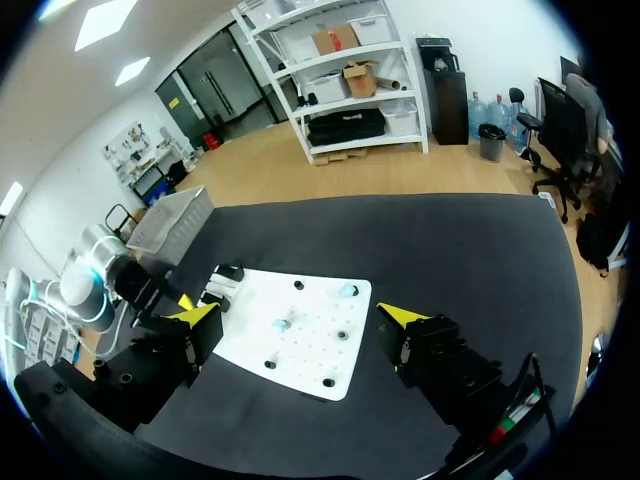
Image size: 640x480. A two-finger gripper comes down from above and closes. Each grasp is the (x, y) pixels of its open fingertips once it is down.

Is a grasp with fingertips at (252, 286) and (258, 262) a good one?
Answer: No

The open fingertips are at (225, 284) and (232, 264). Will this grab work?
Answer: Yes

